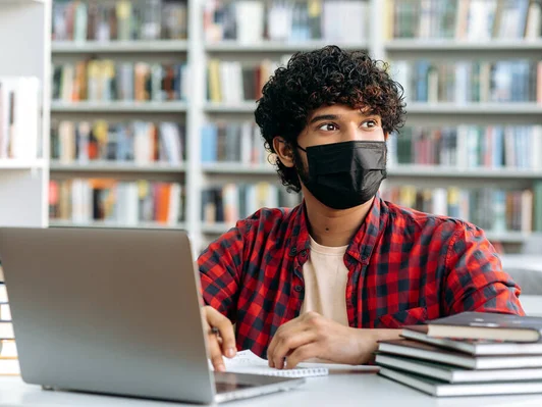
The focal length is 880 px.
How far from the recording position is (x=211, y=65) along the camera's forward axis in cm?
506

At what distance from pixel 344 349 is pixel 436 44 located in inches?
145

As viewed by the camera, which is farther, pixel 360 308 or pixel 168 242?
pixel 360 308

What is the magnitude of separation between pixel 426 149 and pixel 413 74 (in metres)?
0.42

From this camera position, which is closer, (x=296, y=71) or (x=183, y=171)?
(x=296, y=71)

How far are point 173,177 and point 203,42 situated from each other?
84 cm

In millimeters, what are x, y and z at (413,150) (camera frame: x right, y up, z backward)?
(784, 292, -4878)

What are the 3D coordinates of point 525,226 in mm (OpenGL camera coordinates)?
(1388, -128, -4830)

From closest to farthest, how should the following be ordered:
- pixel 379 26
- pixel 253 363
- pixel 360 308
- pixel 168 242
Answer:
pixel 168 242 < pixel 253 363 < pixel 360 308 < pixel 379 26

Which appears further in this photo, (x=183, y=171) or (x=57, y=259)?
(x=183, y=171)

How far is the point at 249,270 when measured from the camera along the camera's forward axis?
1.91m

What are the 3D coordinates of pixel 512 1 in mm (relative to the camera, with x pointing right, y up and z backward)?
(1317, 1098, -4815)

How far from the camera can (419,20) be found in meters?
4.89

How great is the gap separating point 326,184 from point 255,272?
9.7 inches

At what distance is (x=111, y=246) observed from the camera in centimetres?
115

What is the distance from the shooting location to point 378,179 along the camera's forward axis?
190 centimetres

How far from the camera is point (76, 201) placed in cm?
525

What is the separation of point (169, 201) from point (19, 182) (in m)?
2.51

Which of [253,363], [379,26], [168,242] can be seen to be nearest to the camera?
[168,242]

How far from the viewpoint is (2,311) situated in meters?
1.44

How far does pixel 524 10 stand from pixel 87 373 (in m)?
4.13

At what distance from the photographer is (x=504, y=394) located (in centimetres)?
126

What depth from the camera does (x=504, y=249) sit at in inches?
199
